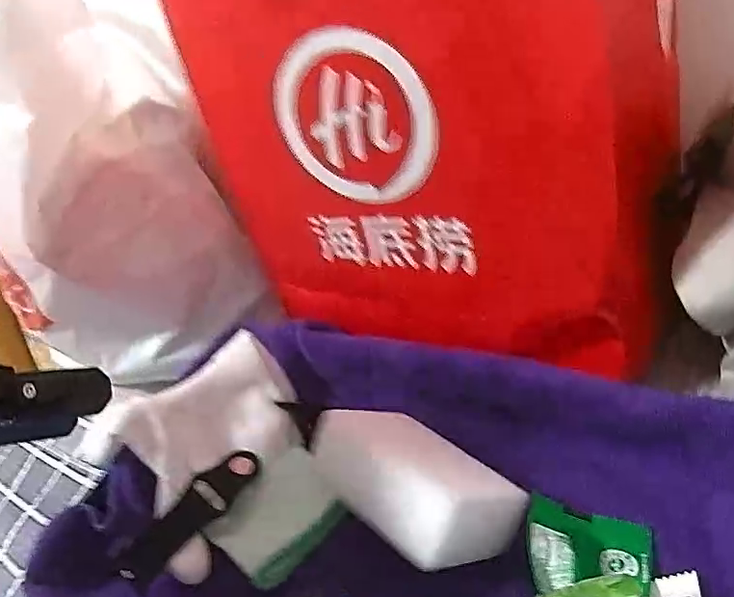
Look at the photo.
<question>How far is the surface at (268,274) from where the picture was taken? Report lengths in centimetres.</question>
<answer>The surface at (268,274) sits about 37.6 cm away.</answer>
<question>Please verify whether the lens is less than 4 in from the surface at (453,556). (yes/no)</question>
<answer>No.</answer>
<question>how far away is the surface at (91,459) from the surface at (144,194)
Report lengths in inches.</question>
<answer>It comes to 6.4 in.</answer>
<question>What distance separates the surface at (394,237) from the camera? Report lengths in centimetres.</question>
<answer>Approximately 28.8 cm.</answer>
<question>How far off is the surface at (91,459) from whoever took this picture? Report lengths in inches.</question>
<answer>11.8 in from the camera.</answer>
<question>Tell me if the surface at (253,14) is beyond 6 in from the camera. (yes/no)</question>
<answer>Yes.</answer>
